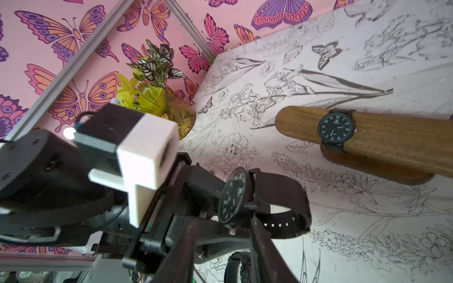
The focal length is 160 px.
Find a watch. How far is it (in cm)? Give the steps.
Position in the image: (335, 127)
Edges: (335, 151), (337, 109)
Size in the image = sqrt((337 - 335)^2 + (151 - 109)^2) = 42 px
Real size: about 5.4 cm
Distance from the camera = focal length * real size / size in the image = 160 * 5.4 / 42 = 20.6 cm
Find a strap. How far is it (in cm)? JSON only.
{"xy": [269, 185], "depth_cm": 10.7}
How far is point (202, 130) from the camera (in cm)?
57.9
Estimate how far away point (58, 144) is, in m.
0.126
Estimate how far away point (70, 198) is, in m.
0.133
